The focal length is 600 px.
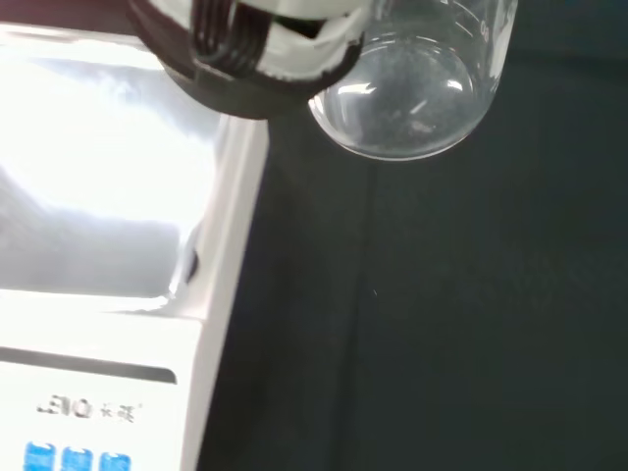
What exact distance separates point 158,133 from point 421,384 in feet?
0.612

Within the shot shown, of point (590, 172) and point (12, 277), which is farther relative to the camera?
point (590, 172)

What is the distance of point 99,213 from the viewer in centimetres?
27.7

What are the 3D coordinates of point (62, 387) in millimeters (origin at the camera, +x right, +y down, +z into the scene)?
(-108, 64, 256)

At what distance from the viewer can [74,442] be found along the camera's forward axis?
25.3 cm

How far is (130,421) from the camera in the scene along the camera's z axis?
253mm

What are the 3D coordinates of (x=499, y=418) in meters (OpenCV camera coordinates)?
(0.093, 0.093, 0.307)

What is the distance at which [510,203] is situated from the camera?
1.171 ft

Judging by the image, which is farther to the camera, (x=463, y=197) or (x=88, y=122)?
(x=463, y=197)

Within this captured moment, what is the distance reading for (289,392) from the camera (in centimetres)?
31.0

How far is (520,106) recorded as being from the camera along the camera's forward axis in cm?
38.5

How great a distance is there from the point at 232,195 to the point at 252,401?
0.106 meters

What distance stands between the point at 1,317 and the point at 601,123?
0.351m

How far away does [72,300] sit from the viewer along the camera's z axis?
25.1cm

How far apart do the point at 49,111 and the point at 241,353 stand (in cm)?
15.8

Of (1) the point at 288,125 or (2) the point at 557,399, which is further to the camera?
(1) the point at 288,125

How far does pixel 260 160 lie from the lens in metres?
0.352

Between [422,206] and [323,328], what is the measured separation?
0.315 ft

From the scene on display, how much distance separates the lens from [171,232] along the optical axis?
272 mm

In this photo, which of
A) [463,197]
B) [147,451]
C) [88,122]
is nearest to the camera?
[147,451]

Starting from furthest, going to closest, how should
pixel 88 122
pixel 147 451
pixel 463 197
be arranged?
pixel 463 197
pixel 88 122
pixel 147 451

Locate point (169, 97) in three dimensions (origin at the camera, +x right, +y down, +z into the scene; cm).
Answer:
(-7.6, -7.1, 30.9)

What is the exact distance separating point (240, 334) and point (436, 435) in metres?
0.114
